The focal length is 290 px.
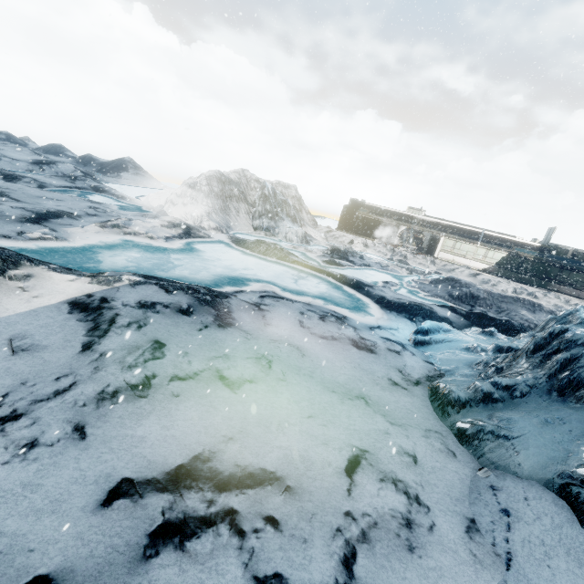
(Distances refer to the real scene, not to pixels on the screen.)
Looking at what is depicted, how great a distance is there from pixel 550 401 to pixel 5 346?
1332 cm

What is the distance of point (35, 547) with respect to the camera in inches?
144

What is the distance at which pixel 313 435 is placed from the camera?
21.3ft

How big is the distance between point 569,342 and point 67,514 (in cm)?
1143

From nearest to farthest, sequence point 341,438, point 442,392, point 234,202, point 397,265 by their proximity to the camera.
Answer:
1. point 341,438
2. point 442,392
3. point 397,265
4. point 234,202

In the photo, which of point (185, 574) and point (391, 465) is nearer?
point (185, 574)

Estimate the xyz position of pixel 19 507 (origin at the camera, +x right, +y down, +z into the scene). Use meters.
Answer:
(-3.76, 2.98, 4.04)

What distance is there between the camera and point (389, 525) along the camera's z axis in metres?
4.89

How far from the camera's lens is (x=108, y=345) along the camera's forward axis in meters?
7.53

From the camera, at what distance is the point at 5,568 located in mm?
3416

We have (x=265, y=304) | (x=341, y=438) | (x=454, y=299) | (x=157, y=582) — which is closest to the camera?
(x=157, y=582)

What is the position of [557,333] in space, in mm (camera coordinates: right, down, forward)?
(7575, 1186, 8344)

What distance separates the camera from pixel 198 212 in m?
27.0

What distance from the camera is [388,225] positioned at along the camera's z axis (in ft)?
131

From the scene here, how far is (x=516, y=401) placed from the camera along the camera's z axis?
7.59m

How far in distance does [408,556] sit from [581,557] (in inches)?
116

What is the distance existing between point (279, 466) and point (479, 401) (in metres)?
5.80

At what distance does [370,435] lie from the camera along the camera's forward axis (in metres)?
6.88

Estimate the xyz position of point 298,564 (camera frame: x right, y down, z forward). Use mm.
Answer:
(93, 3709, 3977)

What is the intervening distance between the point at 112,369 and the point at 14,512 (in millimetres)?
3107

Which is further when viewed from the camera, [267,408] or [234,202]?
[234,202]

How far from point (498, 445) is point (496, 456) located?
0.25 meters

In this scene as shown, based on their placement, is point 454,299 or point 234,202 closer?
point 454,299
